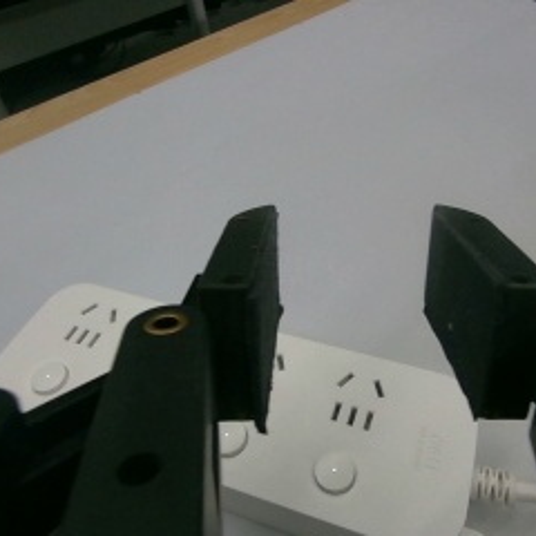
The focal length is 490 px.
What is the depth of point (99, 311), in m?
0.23
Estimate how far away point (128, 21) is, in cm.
174.3
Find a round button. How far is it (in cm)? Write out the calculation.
Location: (333, 472)
Edge pixels: (316, 474), (356, 474)
Span in pixels = 356 - 316 = 40 px
Actual span: about 1.4 cm
Depth = focal length * actual span / span in pixels = 490 * 1.4 / 40 = 17.1 cm
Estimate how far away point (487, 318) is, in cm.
8.1
